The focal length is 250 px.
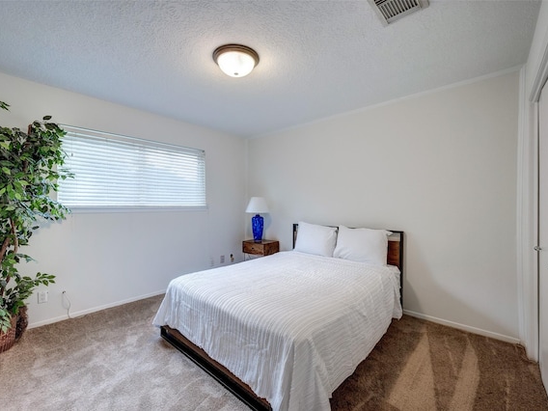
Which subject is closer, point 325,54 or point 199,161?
point 325,54

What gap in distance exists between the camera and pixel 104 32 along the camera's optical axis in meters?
1.73

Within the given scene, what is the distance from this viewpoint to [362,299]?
1920 mm

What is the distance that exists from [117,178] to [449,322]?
411 cm

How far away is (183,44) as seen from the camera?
1871 mm

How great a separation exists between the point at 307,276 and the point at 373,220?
1.27m

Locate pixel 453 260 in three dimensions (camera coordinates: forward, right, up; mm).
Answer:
(2587, 1828, -566)

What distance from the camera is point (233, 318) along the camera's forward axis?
1.64 metres

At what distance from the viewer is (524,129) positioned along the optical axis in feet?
7.19

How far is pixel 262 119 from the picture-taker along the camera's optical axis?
3584 millimetres

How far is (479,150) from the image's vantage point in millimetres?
2455

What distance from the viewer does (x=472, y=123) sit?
2493 mm

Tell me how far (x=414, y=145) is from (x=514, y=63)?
3.20ft

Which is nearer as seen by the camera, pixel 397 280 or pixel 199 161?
pixel 397 280

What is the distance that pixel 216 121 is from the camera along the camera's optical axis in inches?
144

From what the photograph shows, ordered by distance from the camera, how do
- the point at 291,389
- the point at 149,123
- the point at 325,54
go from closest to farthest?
the point at 291,389, the point at 325,54, the point at 149,123

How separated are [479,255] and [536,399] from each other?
117 cm

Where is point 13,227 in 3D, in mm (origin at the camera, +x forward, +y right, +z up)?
(2076, -2276, -189)

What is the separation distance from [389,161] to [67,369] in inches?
143

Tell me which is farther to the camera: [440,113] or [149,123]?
[149,123]

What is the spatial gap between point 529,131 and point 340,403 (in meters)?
2.59

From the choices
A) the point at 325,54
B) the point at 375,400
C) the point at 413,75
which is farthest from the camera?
the point at 413,75

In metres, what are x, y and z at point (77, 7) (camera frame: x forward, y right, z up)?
(1.51, -1.24, 1.25)
